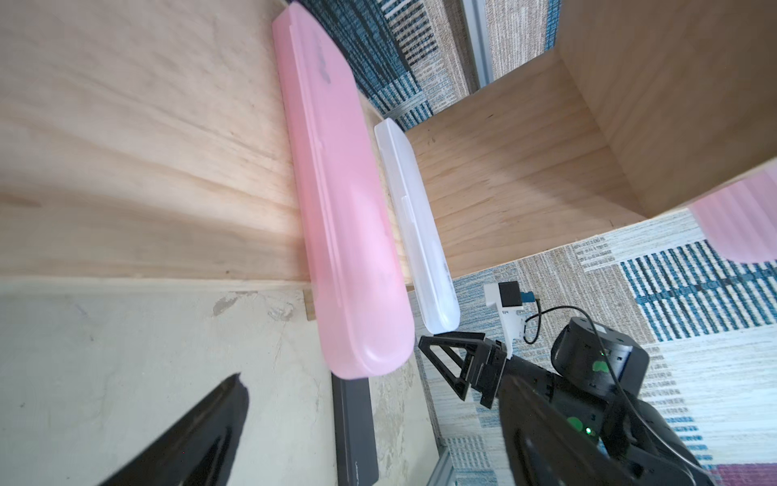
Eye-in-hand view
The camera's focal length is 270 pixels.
What would it take, sideways and vertically, for the arm to point at the pink case at pixel [360, 294] (cm)? Return JSON. Use signs: + is left and up.

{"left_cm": 0.7, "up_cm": 0.8}

What forward advance puts the fingertips level with the pink case at pixel [360, 294] (cm)? Return JSON.

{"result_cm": 3.9}

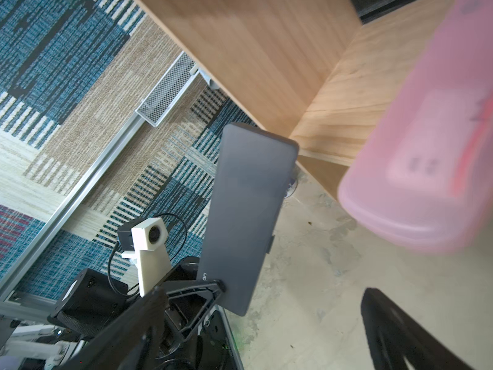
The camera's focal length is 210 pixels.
What would it take, sideways and vertically, for the arm to point at the pink case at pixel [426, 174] (cm)? Return JSON. Positive means left and up.

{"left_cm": -9.0, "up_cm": 4.0}

What forward advance puts the fingertips level with the pink case (cm)? Return JSON.

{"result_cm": 4.4}

